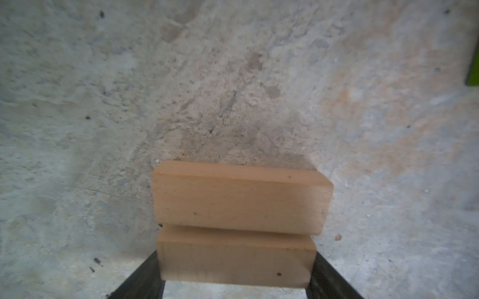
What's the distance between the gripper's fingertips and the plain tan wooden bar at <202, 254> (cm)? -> About 2.5 centimetres.
